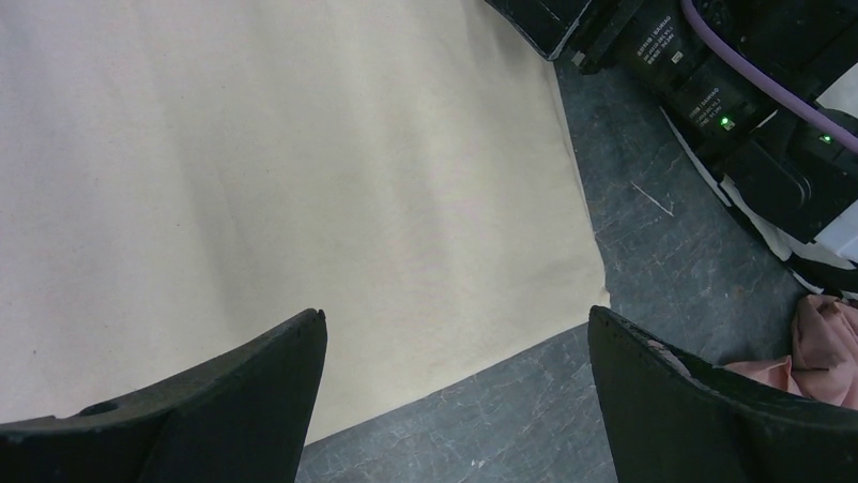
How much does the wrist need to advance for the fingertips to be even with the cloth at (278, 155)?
17.1 cm
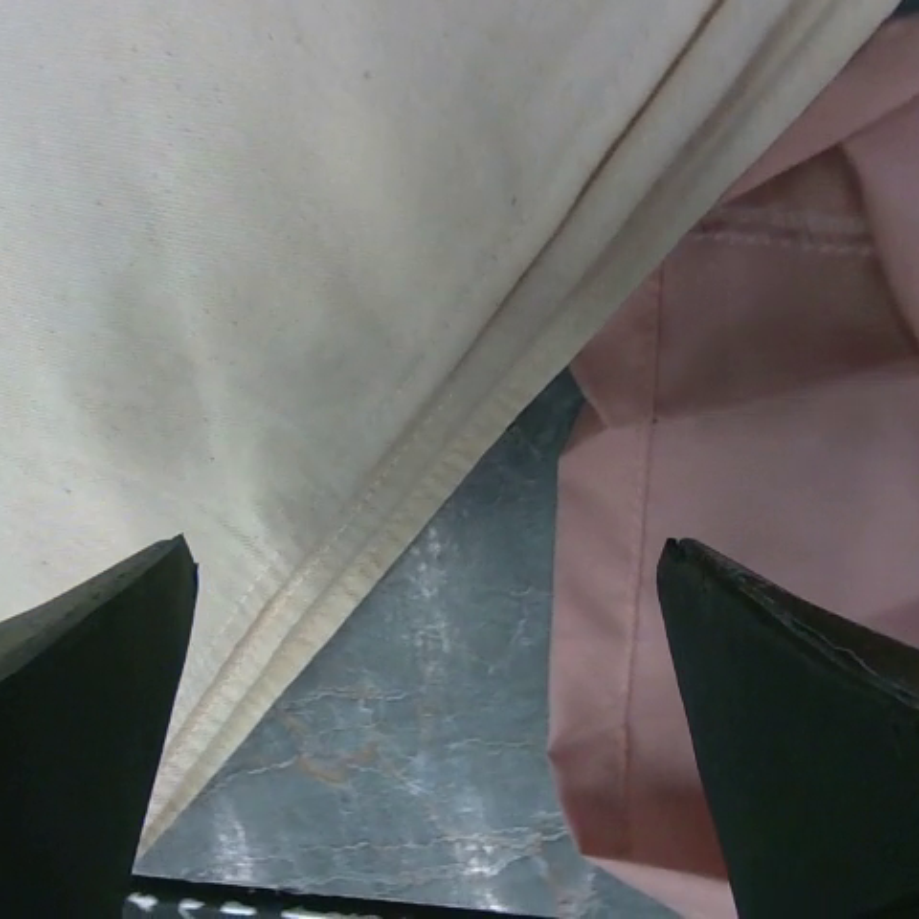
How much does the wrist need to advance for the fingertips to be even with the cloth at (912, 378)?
2.4 cm
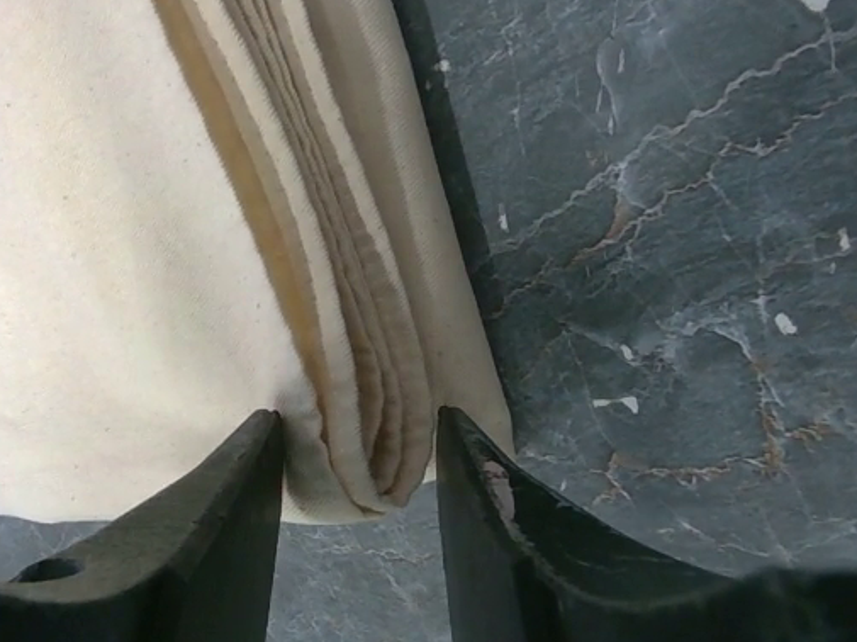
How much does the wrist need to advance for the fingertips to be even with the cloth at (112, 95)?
5.3 cm
